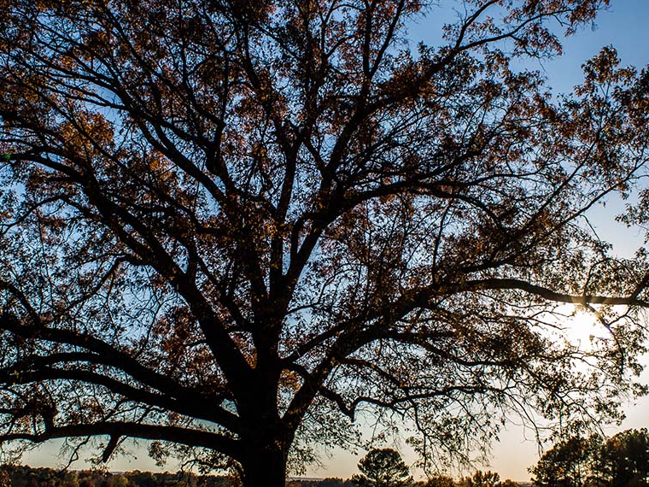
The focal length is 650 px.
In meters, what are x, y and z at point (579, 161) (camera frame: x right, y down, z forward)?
(6.29, -2.00, 16.46)

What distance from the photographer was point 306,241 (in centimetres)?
1644

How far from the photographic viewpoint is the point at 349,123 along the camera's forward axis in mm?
15220

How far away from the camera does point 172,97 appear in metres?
16.0

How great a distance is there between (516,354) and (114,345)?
9.23m

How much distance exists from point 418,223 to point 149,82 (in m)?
7.23

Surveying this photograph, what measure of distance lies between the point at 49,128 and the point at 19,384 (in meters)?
6.18

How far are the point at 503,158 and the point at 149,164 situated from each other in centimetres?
855

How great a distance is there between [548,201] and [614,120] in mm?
3169

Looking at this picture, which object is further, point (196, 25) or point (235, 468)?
point (235, 468)

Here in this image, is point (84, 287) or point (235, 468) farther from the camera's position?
point (235, 468)

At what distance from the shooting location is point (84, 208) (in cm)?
1508

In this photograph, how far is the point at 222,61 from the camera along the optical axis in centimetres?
1495

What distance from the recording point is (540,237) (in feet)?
49.4

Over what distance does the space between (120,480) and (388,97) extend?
66.4 meters

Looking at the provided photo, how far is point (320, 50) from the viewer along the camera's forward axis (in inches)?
623

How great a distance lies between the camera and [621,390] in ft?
49.5

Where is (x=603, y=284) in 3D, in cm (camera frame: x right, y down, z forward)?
(675, 100, 1602)

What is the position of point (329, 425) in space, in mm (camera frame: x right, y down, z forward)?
(111, 4410, 15547)

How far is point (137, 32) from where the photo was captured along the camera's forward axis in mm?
15546
